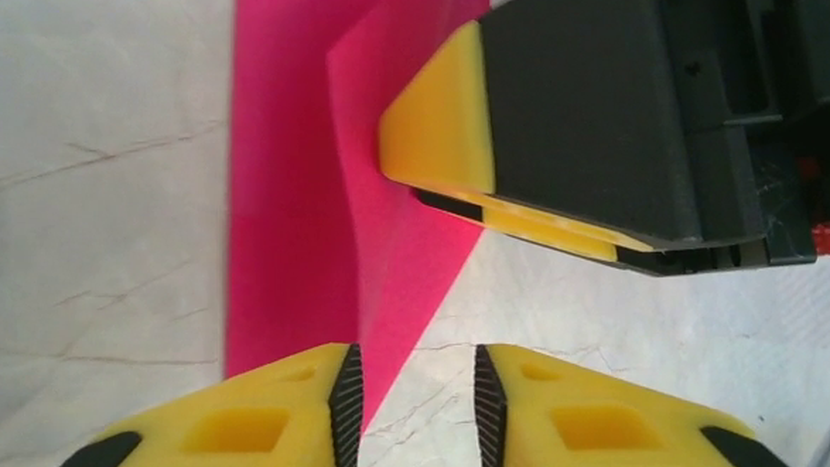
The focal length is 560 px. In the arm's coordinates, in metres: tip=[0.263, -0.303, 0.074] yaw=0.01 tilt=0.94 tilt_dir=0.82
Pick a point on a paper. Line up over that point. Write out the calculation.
Paper: at (287, 104)
Where the gripper would land: (258, 338)
Error right in the picture ≈ 0.005 m
Error up in the picture ≈ 0.058 m
Picture right, in the arm's axes = (cos(yaw), sin(yaw)) = (cos(0.01), sin(0.01)) = (1.000, 0.010)
Picture up, in the arm's axes = (-sin(yaw), cos(yaw)) = (-0.010, 1.000)
Move = error right · picture right + error up · picture up = 0.005 · (1.000, 0.010) + 0.058 · (-0.010, 1.000) = (0.004, 0.058) m
Target = tip + move = (0.263, -0.303) + (0.004, 0.058) = (0.267, -0.245) m
Length of the move = √(0.004² + 0.058²) = 0.058 m
Lined up before the move (within 0.02 m)? 0.058 ≥ 0.02, so no
